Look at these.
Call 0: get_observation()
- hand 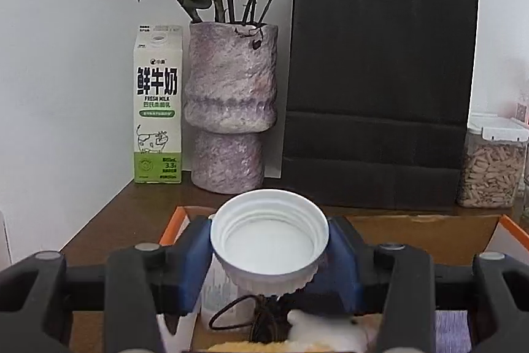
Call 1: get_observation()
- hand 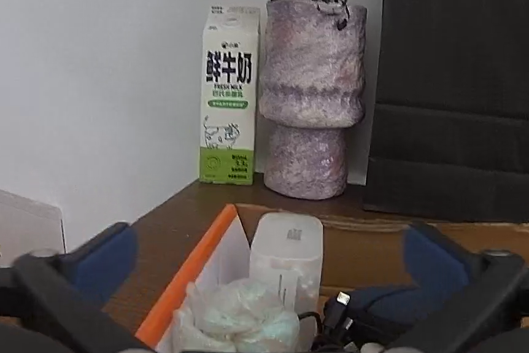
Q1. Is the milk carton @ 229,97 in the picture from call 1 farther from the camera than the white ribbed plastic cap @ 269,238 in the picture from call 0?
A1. Yes.

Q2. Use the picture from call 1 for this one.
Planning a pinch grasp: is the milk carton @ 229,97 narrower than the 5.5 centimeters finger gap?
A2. No.

